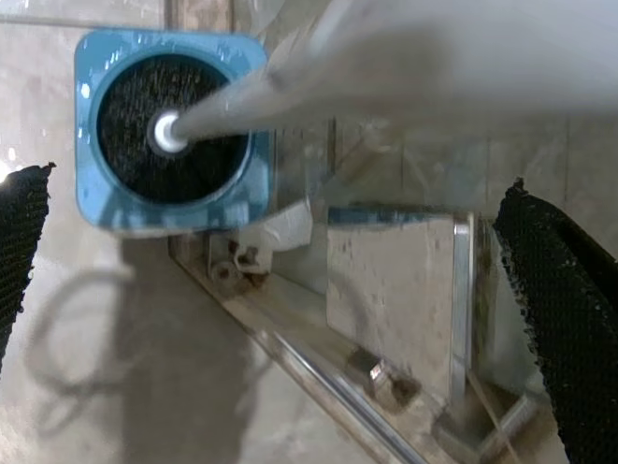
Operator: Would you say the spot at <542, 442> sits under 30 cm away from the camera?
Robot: Yes
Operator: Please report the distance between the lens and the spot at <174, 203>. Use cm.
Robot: 30.7
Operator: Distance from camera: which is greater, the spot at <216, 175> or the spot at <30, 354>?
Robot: spot at <30, 354>
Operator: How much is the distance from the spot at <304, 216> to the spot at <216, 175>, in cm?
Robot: 5.3
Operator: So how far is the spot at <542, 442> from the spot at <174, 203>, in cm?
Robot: 20.1
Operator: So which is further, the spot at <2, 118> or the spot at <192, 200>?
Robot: spot at <2, 118>
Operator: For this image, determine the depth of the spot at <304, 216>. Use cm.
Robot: 30.0
